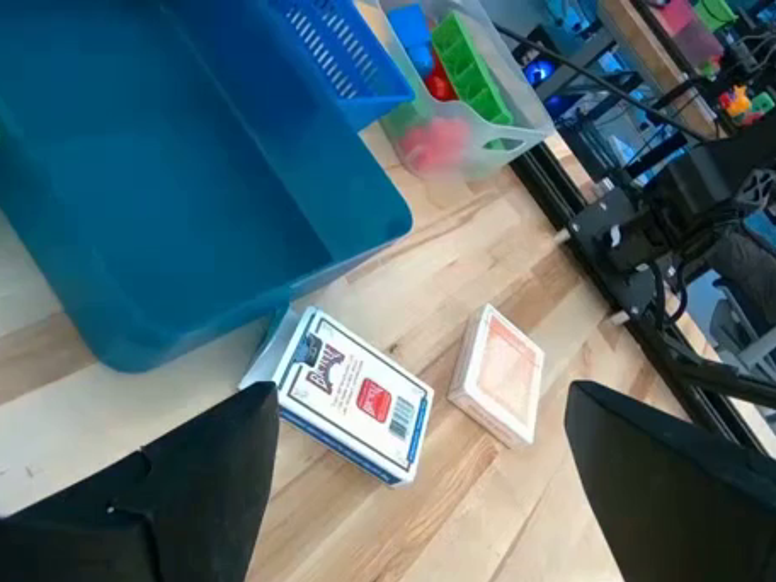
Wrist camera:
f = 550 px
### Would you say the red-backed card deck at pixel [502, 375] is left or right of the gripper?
Right

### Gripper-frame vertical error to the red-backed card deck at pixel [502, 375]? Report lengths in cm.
Down: 12.4 cm

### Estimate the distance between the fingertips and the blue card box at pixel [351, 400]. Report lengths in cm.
19.6 cm

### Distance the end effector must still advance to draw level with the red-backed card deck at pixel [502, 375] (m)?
0.262 m

